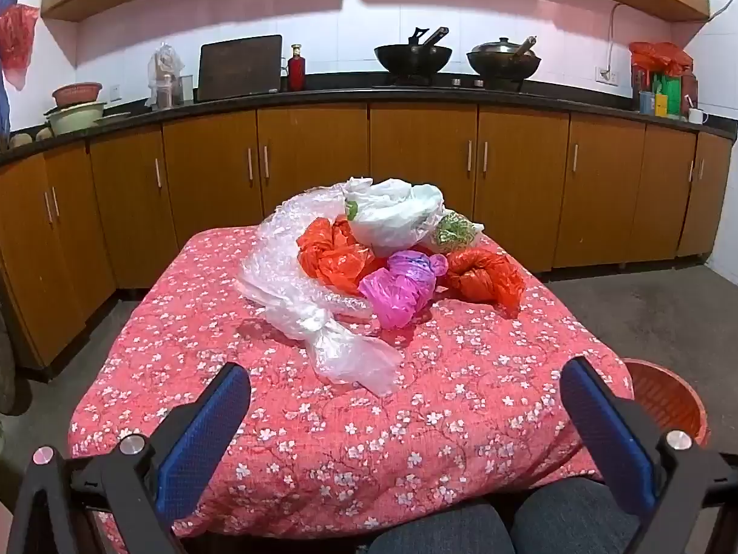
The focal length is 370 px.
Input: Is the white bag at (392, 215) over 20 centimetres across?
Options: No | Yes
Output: No
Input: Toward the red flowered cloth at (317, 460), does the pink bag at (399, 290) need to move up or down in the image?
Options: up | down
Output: down
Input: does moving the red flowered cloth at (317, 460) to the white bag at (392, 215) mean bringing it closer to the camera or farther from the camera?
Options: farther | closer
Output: farther
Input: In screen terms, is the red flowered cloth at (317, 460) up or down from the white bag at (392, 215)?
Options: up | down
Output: down
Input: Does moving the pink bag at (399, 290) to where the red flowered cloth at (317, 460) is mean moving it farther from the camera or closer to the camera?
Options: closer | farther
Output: closer
